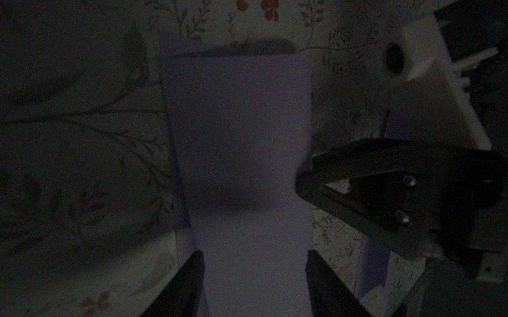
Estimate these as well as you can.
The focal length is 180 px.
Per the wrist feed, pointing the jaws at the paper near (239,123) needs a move up.
